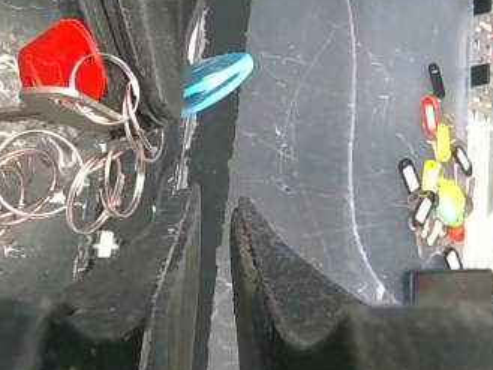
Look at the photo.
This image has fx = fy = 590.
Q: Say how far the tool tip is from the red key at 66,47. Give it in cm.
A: 5.3
